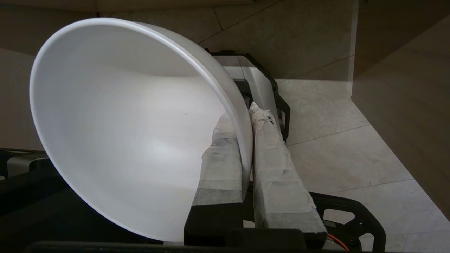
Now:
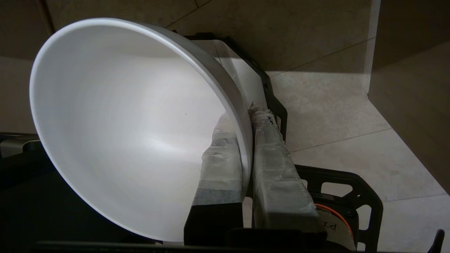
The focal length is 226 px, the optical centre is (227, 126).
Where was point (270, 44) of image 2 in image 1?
[277, 58]
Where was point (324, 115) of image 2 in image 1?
[319, 114]
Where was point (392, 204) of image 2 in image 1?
[376, 189]
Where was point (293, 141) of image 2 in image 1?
[294, 135]
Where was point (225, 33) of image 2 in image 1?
[242, 49]
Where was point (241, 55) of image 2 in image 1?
[256, 65]
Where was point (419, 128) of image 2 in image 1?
[377, 113]
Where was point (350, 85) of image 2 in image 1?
[338, 90]
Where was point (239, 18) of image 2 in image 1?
[253, 39]
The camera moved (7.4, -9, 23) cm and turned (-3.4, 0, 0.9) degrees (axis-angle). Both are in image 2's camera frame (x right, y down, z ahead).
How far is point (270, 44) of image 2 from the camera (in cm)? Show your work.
In image 1: (277, 58)
Lens distortion: small
Without the rotation = (277, 58) rotated by (3.4, 0, -0.9) degrees = (277, 42)
Disparity in x = 277 − 270 = 7 px, too small to triangulate
Estimated depth ≈ 79.3 cm
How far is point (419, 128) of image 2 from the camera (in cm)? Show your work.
In image 1: (377, 113)
Lens distortion: small
Without the rotation = (377, 113) rotated by (3.4, 0, -0.9) degrees = (377, 97)
Disparity in x = 377 − 419 = -42 px
Pixels from centre = 377 − 227 = 150 px
Depth = (focal length × move right − pixels from centre × move ahead) ÷ disparity = (226 × 7.4 − 150 × 23) ÷ (-42) = (1672.4 − 3450) ÷ (-42) = -1777.6 ÷ (-42) = 42.3 cm
